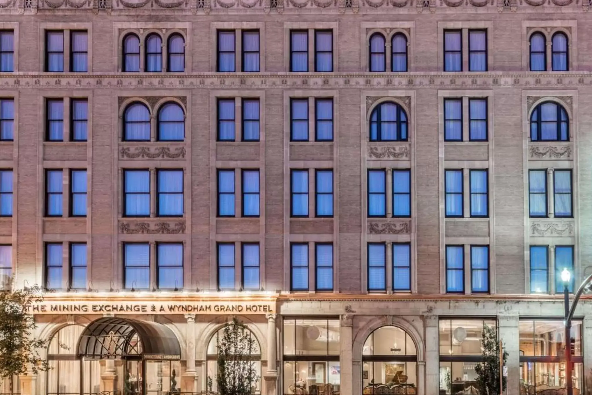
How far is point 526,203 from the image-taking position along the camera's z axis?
44297 millimetres

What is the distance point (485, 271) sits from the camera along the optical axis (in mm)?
44444

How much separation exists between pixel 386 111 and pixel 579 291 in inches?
557

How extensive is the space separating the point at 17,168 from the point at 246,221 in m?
11.5

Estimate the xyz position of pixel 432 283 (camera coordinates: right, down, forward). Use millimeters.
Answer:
(6608, 4150, 44277)

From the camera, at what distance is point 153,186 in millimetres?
44920

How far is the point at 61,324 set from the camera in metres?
44.0

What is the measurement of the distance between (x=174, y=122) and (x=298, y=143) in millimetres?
6195

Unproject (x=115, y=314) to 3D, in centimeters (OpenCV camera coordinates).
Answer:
(-854, 553, 4357)

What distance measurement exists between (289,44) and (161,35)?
6375 millimetres

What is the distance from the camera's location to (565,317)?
38.6 m

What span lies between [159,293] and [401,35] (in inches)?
684

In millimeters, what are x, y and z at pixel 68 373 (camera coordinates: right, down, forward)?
(-10942, 8493, 44318)

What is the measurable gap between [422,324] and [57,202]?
61.5ft

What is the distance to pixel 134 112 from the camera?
45.5 m

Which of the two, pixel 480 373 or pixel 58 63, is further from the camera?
pixel 58 63

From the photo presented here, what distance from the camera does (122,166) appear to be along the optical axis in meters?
45.0

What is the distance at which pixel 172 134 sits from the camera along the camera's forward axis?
4536cm

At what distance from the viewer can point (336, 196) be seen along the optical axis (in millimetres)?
44784
